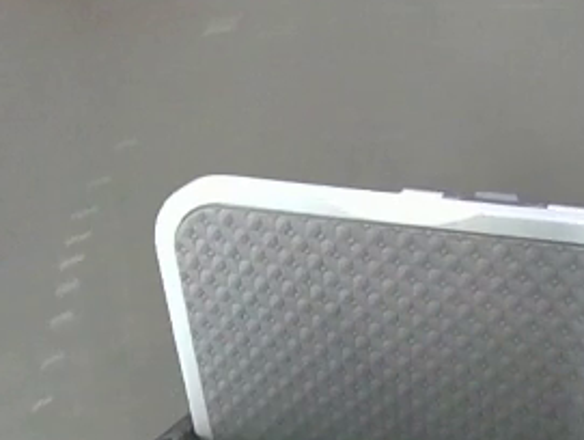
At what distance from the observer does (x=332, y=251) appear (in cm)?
10.7

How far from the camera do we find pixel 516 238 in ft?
0.318

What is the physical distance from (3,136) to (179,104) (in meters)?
0.067

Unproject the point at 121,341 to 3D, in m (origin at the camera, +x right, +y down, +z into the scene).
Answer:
(-0.054, 0.040, 0.283)

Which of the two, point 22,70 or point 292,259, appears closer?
point 292,259

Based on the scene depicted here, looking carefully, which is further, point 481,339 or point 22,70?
point 22,70

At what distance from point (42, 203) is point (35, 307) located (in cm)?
3.7

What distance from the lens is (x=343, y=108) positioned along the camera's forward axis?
285 millimetres

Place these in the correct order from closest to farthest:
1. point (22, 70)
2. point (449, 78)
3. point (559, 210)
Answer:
point (559, 210), point (449, 78), point (22, 70)

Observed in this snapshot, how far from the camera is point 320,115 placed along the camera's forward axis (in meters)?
0.287

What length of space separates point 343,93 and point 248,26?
0.045 meters

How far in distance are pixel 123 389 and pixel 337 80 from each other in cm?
12.2

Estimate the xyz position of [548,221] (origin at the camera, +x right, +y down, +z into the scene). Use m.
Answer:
(0.029, 0.000, 0.095)

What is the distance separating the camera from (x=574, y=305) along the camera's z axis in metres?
0.098

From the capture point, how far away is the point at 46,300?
11.72 inches

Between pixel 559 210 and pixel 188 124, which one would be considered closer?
pixel 559 210

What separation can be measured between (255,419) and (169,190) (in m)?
0.179

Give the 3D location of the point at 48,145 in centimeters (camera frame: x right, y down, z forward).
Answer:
(-8.3, -2.5, 31.8)

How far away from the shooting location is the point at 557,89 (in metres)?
0.262

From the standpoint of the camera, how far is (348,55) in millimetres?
291

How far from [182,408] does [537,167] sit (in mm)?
134

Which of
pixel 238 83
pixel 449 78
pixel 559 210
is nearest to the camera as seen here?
pixel 559 210

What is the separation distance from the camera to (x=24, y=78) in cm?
33.1
